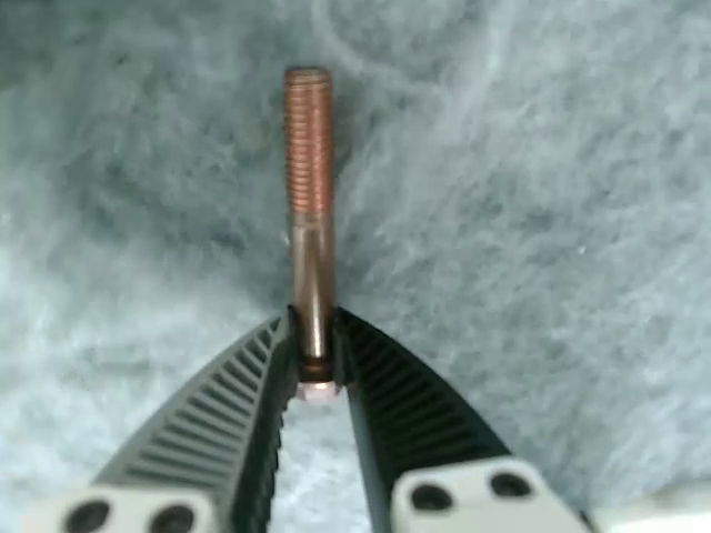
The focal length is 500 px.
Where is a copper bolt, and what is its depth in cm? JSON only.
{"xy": [307, 86], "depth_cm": 9.4}
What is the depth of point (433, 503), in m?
0.075
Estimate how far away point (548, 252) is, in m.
0.126
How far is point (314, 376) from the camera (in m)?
0.122
